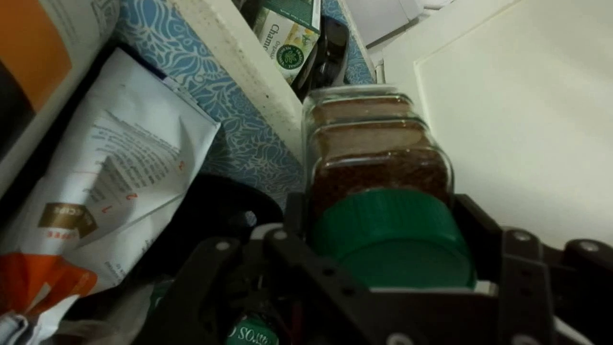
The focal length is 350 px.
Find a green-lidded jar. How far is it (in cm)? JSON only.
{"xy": [380, 171], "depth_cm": 14.2}
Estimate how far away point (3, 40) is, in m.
0.11
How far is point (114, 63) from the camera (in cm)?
17.8
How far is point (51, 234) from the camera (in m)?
0.13
